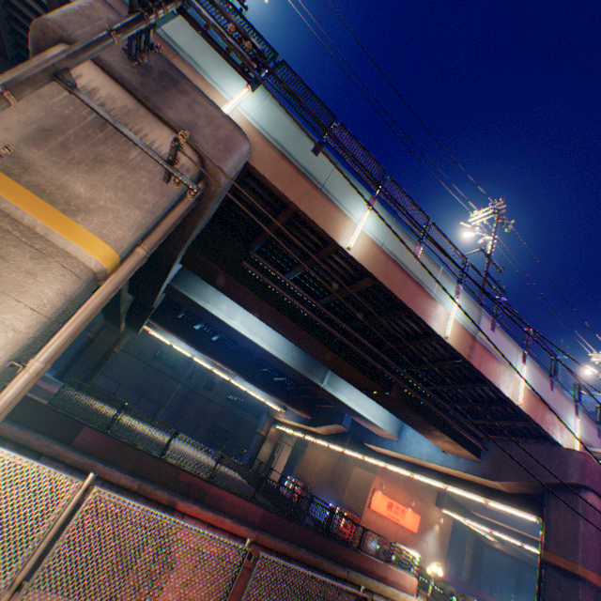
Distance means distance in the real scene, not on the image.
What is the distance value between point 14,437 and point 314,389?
14183mm

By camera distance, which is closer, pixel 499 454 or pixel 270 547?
pixel 270 547

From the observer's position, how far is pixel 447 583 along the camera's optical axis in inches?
880

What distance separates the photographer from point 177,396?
44250 mm

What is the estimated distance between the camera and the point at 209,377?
1873 inches

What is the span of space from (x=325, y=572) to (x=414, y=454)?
8.07 m

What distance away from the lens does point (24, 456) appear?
3139 millimetres

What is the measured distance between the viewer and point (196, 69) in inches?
310

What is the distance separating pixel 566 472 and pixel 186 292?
19.1m

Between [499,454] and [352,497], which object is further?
[352,497]

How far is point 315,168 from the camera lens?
9.28m

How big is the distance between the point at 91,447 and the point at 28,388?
8.70 m

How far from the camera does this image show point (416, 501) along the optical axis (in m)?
30.0

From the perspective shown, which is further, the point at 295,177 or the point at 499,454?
the point at 499,454

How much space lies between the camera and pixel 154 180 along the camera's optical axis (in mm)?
6023

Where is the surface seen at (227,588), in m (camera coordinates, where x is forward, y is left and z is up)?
(3.88, 0.94, -3.71)

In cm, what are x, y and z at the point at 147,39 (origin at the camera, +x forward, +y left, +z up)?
(555, 282, 481)

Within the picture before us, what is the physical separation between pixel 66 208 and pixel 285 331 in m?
9.19

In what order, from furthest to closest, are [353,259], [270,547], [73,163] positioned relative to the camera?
[270,547] > [353,259] > [73,163]

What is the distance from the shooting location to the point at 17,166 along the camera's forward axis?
194 inches

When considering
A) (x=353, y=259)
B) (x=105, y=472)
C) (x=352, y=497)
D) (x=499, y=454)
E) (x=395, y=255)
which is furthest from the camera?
(x=352, y=497)

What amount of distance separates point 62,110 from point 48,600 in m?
7.27

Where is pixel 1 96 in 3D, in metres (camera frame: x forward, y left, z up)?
(3.58, 3.56, 2.43)
